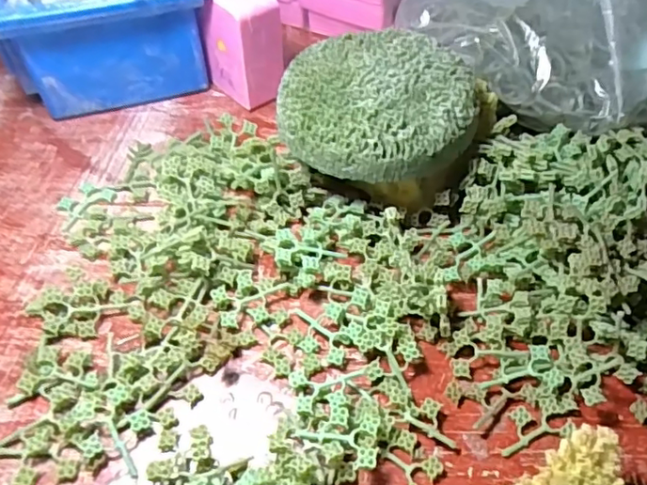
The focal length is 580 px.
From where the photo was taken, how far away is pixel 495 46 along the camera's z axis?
324 mm

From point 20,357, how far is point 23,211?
9.5cm

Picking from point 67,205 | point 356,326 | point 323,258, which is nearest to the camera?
point 356,326

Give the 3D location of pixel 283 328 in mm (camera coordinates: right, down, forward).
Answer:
(-19, 41, 283)

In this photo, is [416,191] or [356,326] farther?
[416,191]

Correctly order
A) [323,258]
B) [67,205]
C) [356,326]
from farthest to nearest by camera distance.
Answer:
[67,205] > [323,258] > [356,326]

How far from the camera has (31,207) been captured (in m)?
0.338

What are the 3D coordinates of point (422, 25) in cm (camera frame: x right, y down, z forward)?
(6.3, -13.8, 36.8)

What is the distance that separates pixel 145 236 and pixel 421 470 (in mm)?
182

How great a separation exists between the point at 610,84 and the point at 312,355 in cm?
22.5

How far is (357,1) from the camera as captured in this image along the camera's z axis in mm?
410

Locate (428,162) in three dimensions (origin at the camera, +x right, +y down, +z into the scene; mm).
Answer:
(52, -40, 284)

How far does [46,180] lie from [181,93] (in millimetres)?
102

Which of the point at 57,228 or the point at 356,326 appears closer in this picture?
the point at 356,326

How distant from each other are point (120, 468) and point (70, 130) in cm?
22.5

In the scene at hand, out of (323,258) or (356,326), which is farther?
(323,258)

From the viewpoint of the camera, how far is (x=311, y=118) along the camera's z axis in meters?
0.290

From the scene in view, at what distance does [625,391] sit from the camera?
25.2 cm

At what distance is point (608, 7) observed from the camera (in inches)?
12.08

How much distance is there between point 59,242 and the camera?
32.0 cm

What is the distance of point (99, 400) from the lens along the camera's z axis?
0.255 meters

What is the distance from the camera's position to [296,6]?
0.440 m

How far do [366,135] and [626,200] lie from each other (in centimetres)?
13.8
